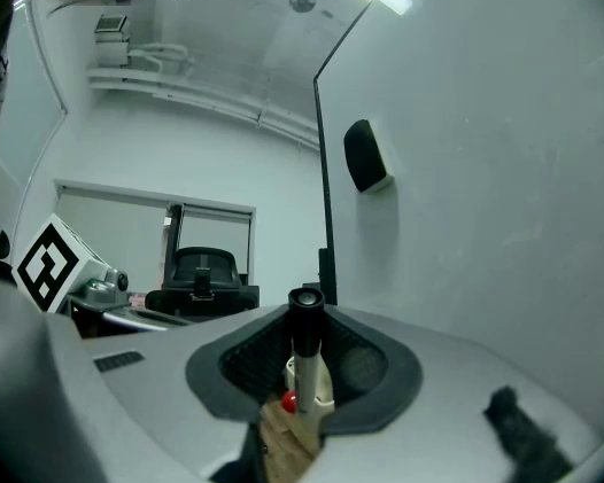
A string stretched from pixel <308, 301> to pixel <411, 135> would measure 23 cm.
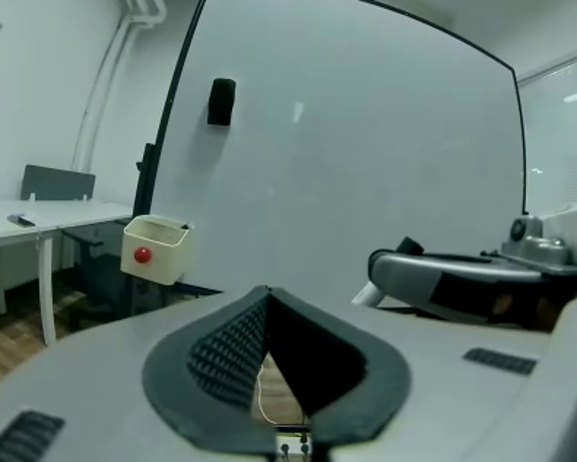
A string stretched from pixel <393, 12> to pixel <231, 50> would measure 53 cm.
